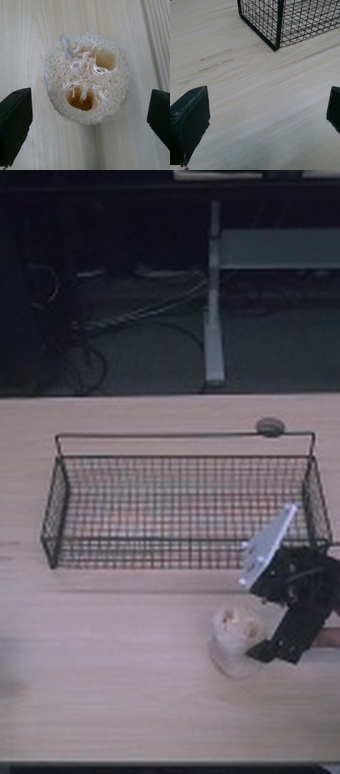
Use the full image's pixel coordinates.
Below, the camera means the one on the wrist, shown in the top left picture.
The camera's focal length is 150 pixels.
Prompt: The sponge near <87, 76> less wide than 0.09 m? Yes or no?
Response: Yes

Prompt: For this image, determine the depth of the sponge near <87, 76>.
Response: 0.104 m

